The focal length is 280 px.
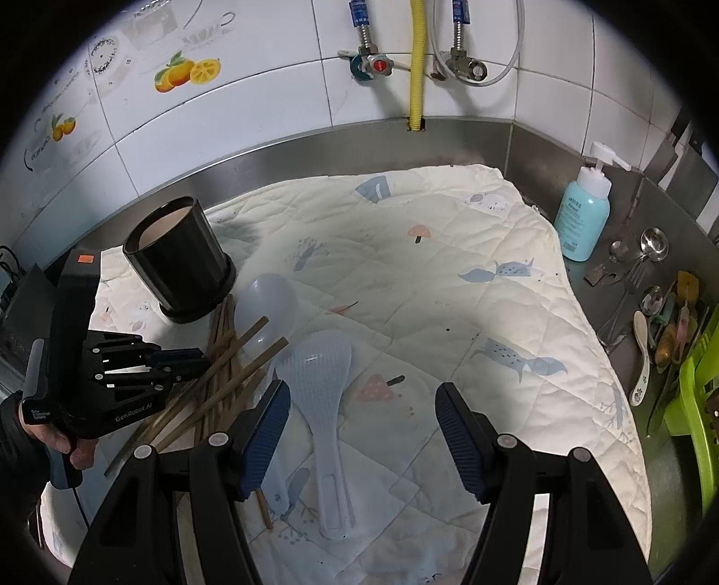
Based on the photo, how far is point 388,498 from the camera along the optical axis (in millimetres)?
156

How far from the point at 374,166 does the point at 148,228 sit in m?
0.327

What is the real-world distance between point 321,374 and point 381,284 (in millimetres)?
110

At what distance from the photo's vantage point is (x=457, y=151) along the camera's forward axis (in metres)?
0.376

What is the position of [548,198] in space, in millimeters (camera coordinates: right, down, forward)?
(298, -178, 338)

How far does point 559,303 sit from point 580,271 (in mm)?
98

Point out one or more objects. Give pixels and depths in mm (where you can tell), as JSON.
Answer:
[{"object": "green drying rack", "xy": [692, 396]}, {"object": "blue pump bottle", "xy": [582, 216], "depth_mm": 239}, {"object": "translucent ladle", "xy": [265, 306], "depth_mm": 269}, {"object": "steel counter wall", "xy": [315, 149], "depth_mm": 335}]

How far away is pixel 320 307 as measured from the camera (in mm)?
270

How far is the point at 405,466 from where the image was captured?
16.9 centimetres

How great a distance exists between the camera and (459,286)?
0.870ft

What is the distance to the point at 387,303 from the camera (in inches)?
10.34

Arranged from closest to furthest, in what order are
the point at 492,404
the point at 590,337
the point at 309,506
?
the point at 309,506 → the point at 492,404 → the point at 590,337

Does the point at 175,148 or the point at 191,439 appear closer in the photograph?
the point at 191,439

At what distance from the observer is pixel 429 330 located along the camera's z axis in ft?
0.781

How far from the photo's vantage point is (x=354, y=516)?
0.490 feet

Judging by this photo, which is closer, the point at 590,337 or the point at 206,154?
the point at 590,337

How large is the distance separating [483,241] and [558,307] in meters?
0.118

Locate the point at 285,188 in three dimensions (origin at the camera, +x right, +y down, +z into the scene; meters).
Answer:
(-0.108, -0.174, 0.357)
